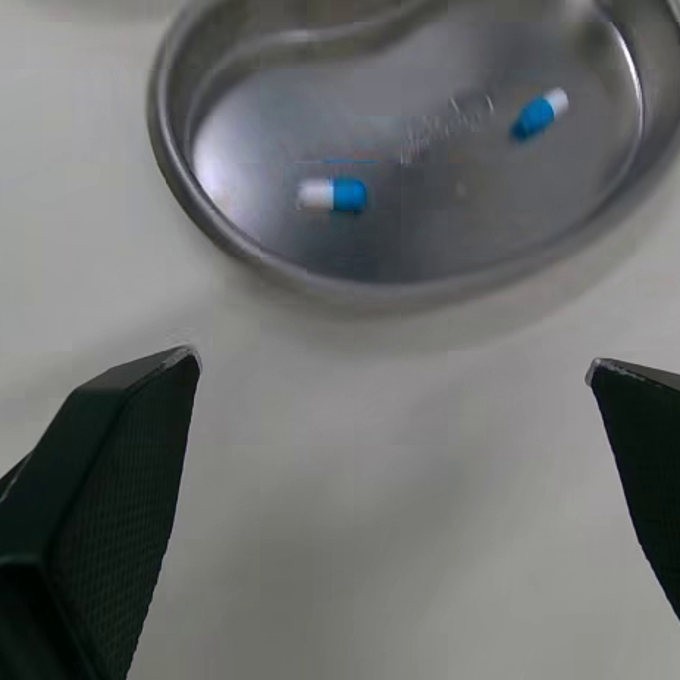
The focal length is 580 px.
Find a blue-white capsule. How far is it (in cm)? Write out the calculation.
Pixel: (319, 194)
Edges: (298, 196), (366, 196)
Size in the image = 366 - 298 = 68 px
Actual size ≈ 2.0 cm
Depth = focal length × actual size / size in the image = 580 × 2.0 / 68 = 17.1 cm
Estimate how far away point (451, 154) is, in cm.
18.7
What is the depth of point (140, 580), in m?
0.072
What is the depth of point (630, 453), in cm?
8.9
